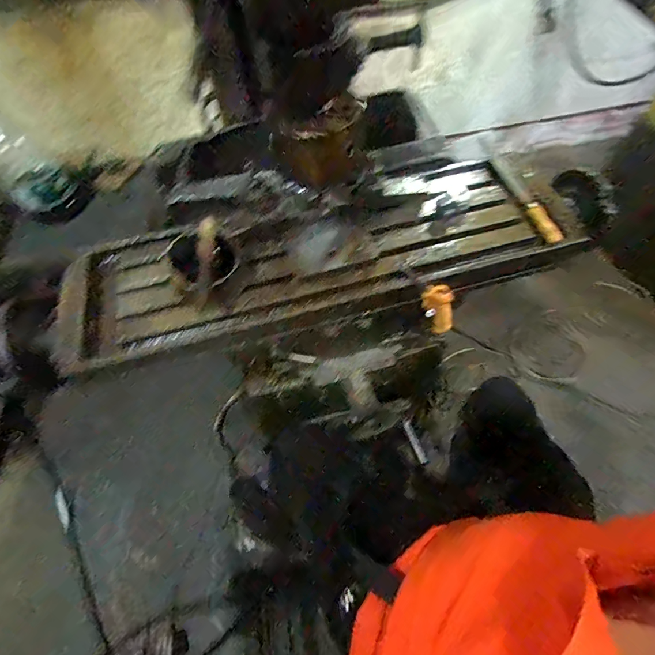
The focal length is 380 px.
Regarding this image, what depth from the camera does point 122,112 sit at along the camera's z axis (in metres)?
1.340

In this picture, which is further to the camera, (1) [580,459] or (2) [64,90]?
(2) [64,90]

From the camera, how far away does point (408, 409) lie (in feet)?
2.254

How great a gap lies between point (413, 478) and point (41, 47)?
5.238ft

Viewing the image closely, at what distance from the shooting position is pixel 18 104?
1187mm

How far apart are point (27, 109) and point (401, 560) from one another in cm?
163.0

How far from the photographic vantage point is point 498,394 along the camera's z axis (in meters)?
0.673

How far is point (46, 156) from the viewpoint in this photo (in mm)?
1280

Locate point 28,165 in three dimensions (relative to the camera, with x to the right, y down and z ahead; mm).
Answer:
(-984, -534, 1235)

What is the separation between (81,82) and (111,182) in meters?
0.321

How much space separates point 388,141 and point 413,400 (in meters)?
0.470

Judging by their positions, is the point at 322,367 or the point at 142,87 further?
the point at 142,87

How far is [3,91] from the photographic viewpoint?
1146 millimetres

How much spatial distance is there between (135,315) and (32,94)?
116.5cm

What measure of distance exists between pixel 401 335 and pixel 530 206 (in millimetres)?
302

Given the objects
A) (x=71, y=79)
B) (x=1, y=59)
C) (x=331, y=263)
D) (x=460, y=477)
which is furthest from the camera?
(x=71, y=79)

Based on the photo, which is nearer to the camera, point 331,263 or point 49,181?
point 331,263

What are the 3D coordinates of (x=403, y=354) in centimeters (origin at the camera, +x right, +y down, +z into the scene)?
(14.2, 5.0, 69.7)

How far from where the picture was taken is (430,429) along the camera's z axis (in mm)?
680

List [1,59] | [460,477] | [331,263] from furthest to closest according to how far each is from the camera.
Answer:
[1,59]
[460,477]
[331,263]

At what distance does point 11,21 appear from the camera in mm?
1087

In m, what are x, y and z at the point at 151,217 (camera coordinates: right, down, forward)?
(-0.731, -0.458, 1.564)

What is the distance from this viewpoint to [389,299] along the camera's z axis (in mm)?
579
